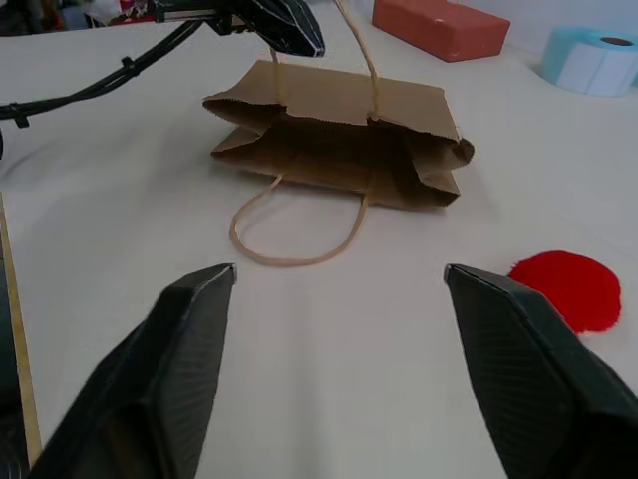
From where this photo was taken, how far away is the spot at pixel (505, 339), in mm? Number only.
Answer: 71
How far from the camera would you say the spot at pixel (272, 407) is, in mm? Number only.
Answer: 192
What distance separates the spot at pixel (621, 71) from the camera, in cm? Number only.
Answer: 51.7
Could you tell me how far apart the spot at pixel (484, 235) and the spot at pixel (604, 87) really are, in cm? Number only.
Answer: 41.2
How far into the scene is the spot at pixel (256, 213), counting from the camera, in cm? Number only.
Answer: 30.0
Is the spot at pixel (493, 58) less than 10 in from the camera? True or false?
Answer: False
